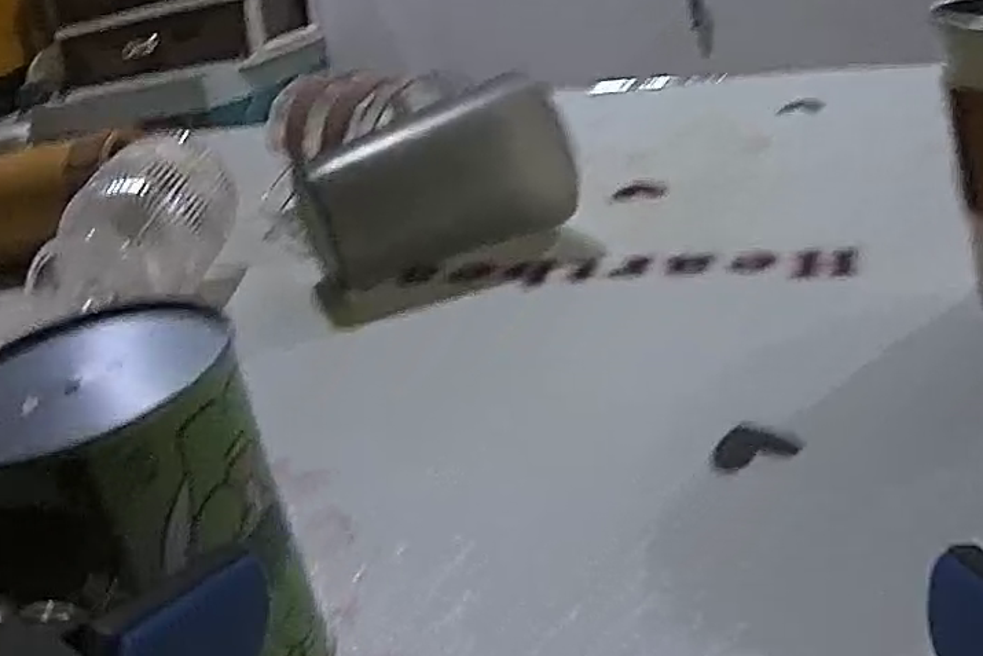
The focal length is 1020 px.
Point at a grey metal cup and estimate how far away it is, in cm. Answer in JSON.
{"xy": [481, 169], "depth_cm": 43.1}
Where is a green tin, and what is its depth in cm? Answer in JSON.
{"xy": [121, 417], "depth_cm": 16.4}
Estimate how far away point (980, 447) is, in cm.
26.3
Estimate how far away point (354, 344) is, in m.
0.388
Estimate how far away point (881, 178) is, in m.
0.483
